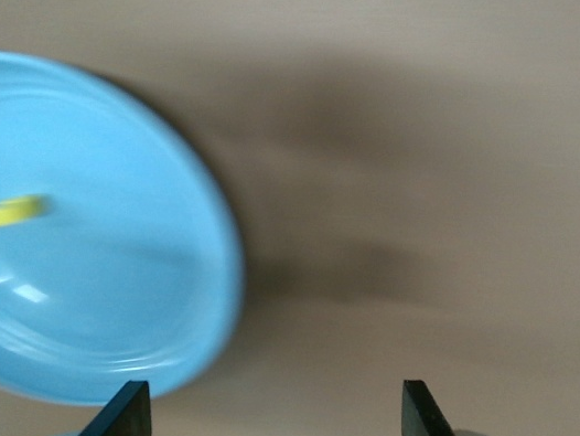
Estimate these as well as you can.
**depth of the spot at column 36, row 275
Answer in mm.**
246 mm or so.

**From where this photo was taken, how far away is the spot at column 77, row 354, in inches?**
Depth: 10.3 in.

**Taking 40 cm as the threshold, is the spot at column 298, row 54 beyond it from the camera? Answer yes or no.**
no

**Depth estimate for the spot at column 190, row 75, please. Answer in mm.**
200 mm, roughly.

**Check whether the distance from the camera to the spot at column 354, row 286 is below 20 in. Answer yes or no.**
yes

